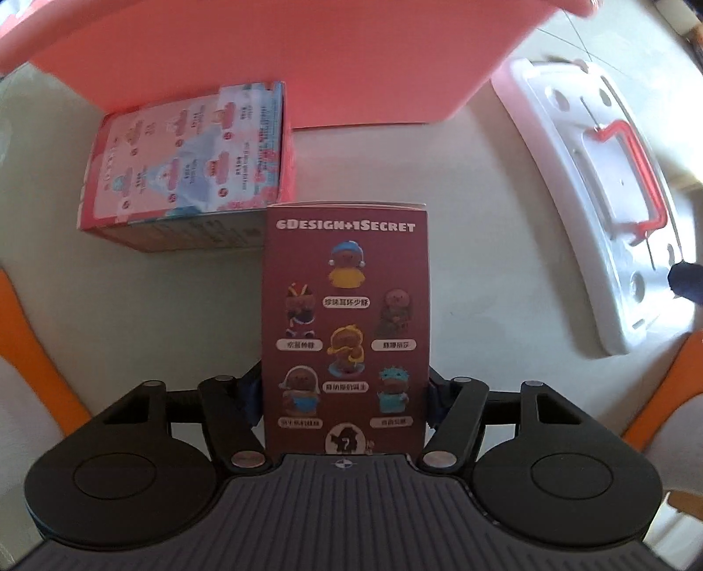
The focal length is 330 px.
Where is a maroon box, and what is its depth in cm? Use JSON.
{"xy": [346, 325], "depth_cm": 11.4}
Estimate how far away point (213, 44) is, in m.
0.100
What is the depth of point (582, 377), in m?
0.201
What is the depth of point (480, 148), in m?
0.208
